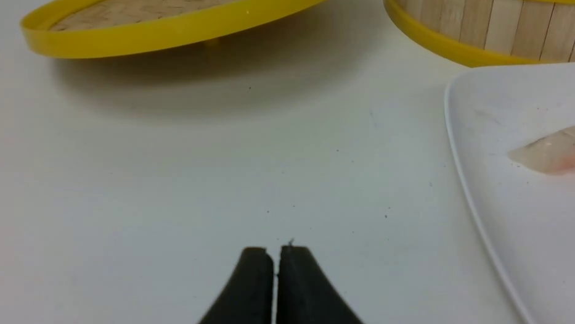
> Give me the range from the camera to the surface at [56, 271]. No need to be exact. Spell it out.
Twenty-nine centimetres
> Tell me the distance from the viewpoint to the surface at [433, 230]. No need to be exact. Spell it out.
Thirty centimetres
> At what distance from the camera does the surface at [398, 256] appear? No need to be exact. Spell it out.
Twenty-eight centimetres
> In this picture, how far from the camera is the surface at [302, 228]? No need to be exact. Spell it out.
Thirty centimetres
